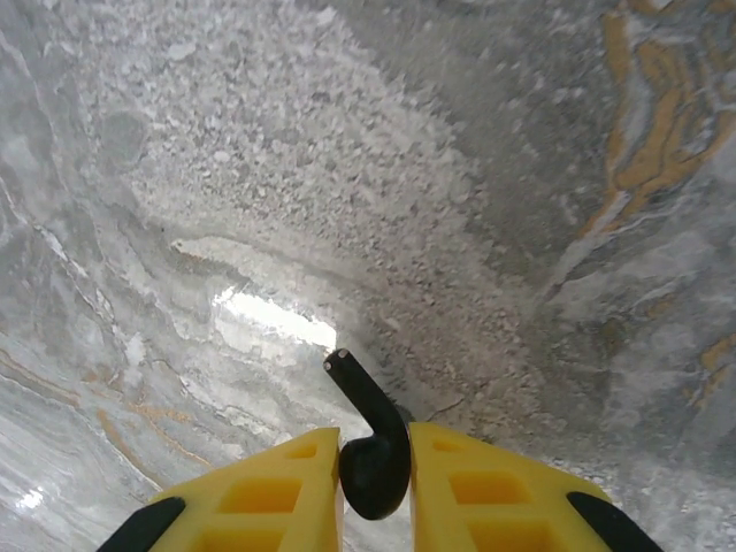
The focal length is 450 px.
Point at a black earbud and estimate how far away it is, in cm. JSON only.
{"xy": [376, 460], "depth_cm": 8.8}
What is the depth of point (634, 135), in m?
0.07
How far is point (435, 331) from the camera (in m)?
0.09
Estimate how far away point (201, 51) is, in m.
0.08
